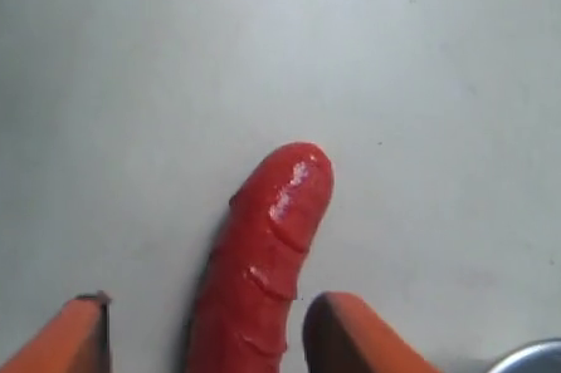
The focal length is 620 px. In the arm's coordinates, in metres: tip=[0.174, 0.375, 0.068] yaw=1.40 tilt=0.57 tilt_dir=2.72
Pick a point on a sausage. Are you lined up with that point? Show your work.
Sausage: pixel (238, 343)
Where the gripper would land: (175, 321)
Error right in the image ≈ 0.014 m
Error up in the image ≈ -0.005 m
Image right, in the arm's axes = (cos(yaw), sin(yaw)) = (cos(1.40), sin(1.40)) = (0.170, 0.985)
Image up, in the arm's axes = (-sin(yaw), cos(yaw)) = (-0.985, 0.170)
Move = error right · image right + error up · image up = 0.014 · (0.170, 0.985) + (-0.005) · (-0.985, 0.170) = (0.007, 0.013) m
New position = tip + move = (0.174, 0.375) + (0.007, 0.013) = (0.181, 0.388) m
Length of the move = √(0.007² + 0.013²) = 0.015 m
Lined up (within 0.02 m)? 0.015 < 0.02, so yes
